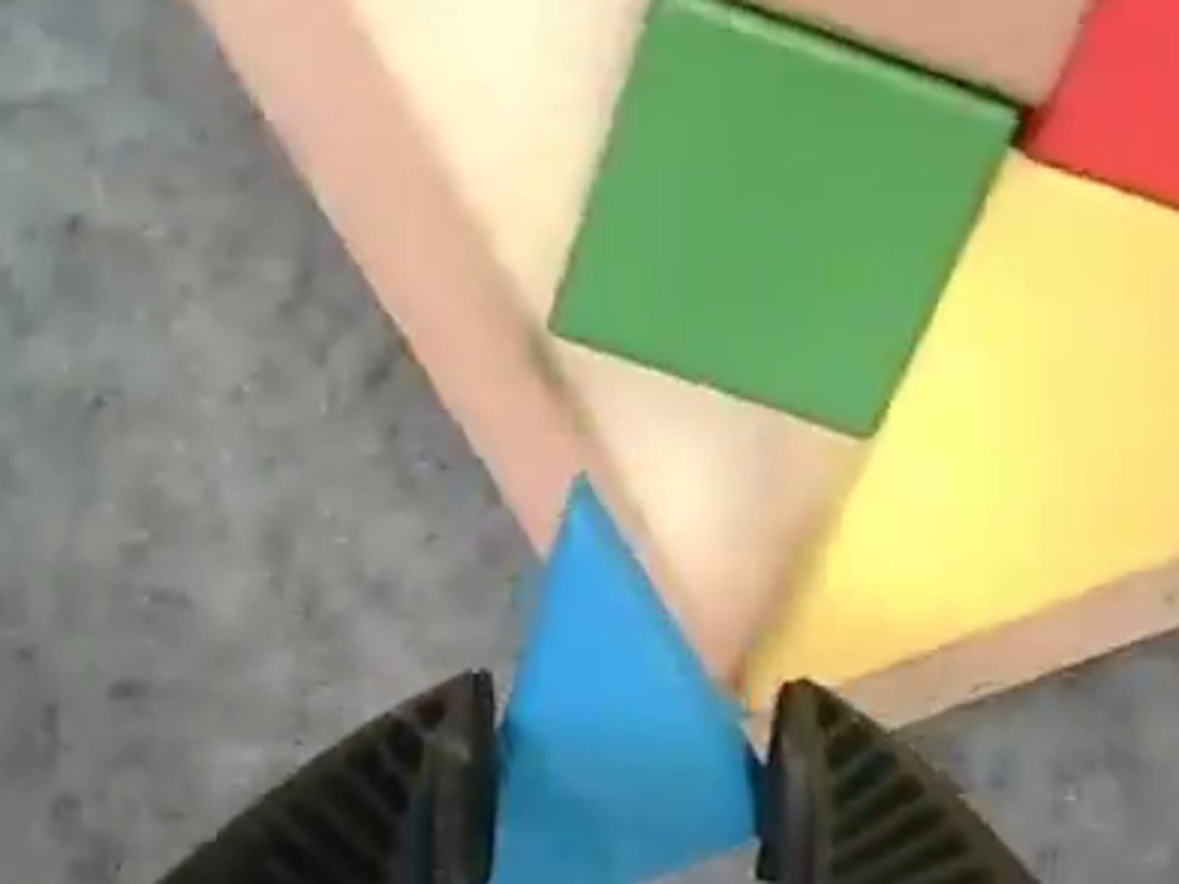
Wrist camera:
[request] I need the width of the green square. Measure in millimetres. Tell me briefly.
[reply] 35 mm wide.
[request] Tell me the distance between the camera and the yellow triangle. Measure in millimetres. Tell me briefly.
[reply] About 139 mm from the camera.
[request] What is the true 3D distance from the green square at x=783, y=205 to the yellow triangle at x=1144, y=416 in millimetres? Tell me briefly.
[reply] ~44 mm
